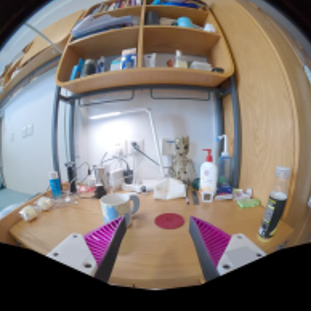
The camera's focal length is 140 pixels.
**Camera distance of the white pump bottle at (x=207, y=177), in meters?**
Estimated at 0.538 meters.

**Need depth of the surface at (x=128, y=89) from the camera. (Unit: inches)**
The surface at (x=128, y=89) sits about 24.2 inches away.

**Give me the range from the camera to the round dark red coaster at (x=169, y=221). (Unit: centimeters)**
Its depth is about 37.9 centimeters.

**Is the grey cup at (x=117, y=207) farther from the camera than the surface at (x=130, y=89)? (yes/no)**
no

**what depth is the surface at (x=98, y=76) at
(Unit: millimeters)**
Its depth is about 467 millimeters.

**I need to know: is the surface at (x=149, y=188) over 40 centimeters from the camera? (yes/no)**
yes

